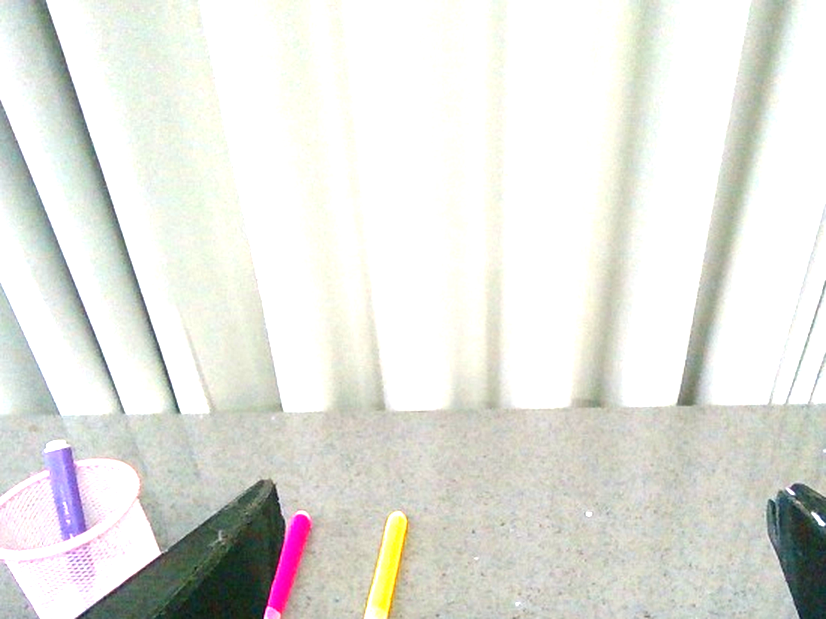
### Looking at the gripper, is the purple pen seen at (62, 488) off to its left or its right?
left

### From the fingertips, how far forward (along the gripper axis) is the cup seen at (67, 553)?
172 mm

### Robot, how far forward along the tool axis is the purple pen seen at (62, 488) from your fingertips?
215 mm

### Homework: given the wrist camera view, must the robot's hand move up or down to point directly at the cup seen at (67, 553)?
down

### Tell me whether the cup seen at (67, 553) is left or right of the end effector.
left

